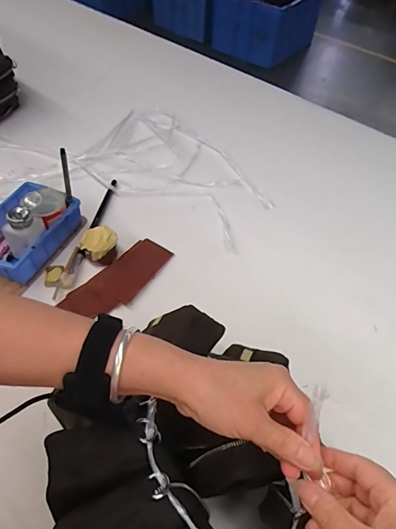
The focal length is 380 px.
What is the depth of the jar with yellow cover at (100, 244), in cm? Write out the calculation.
Edge pixels: (79, 244), (116, 244)
Physical size ≈ 7.2 cm
Apparent size = 116 - 79 = 37 px
Distance from the camera = focal length × physical size / apparent size = 380 × 7.2 / 37 = 73.9 cm
